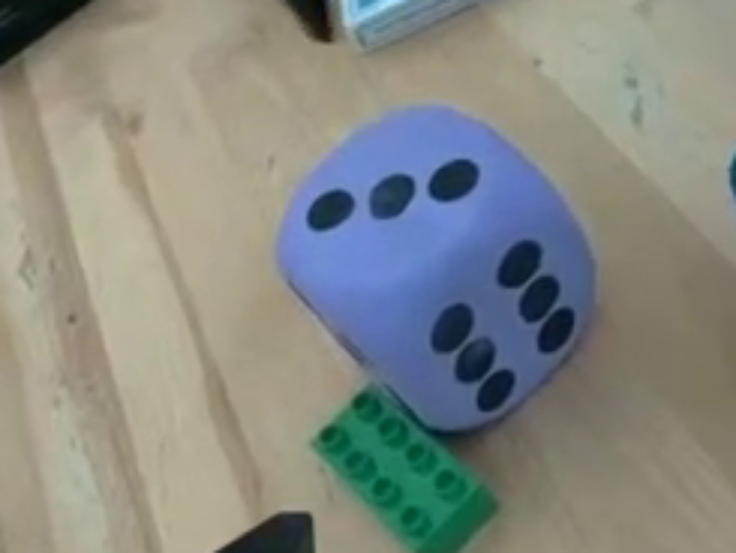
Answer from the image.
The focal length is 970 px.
Operator: How wide is the die where the fingers would close on it?
Robot: around 10.5 centimeters
Operator: How much distance separates the camera from the die?
Robot: around 28.6 centimeters
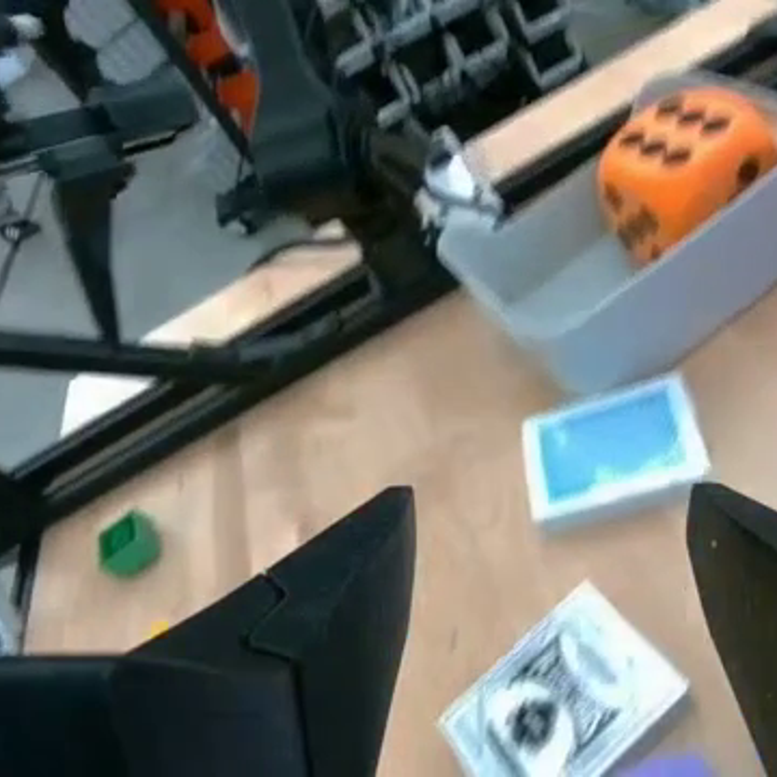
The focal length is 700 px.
Operator: How wide is the cards where the fingers would close on it?
Robot: around 9.2 centimeters
Operator: How much distance separates the camera from the cards?
Robot: around 36.0 centimeters
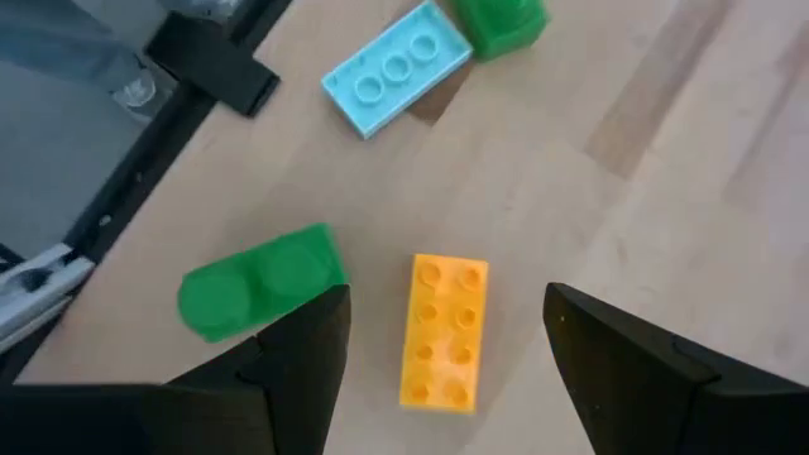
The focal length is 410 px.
Operator: How wide is the yellow brick located at [444, 331] where the fingers would close on it?
Robot: around 3.1 centimeters
Operator: How much distance separates the camera from the yellow brick located at [444, 331]?
Robot: around 16.7 centimeters
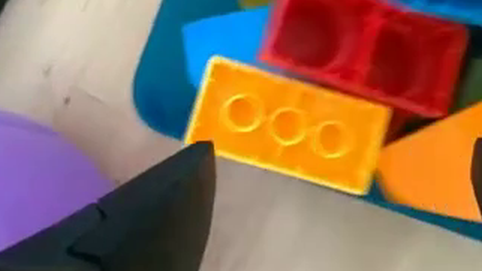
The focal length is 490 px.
Operator: How wide is the orange-yellow brick located at [285, 126] where the fingers would close on it?
Robot: around 3.2 centimeters
Operator: How much distance separates the camera from the orange wedge?
Robot: around 15.7 centimeters
